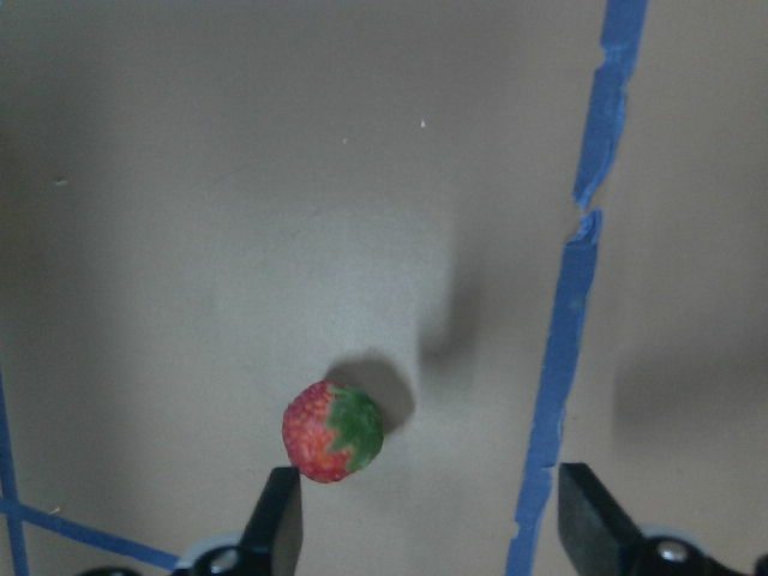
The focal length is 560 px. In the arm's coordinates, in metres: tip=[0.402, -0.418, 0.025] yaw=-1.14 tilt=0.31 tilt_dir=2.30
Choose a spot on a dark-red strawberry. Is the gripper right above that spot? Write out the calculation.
Dark-red strawberry: at (331, 423)
Spot straight below the gripper: (448, 441)
Gap right in the image ≈ -0.032 m
Gap up in the image ≈ 0.015 m
Image right, in the arm's axes = (cos(yaw), sin(yaw)) = (cos(-1.14), sin(-1.14)) = (0.418, -0.909)
Image up, in the arm's axes = (-sin(yaw), cos(yaw)) = (0.909, 0.418)
Move = gap right × image right + gap up × image up = -0.032 × (0.418, -0.909) + 0.015 × (0.909, 0.418) = (0.000, 0.035) m
Goal = tip + move = (0.402, -0.418) + (0.000, 0.035) = (0.402, -0.383) m
Length of the move = √(0.000² + 0.035²) = 0.035 m
Lined up (within 0.02 m)? 0.035 ≥ 0.02, so no
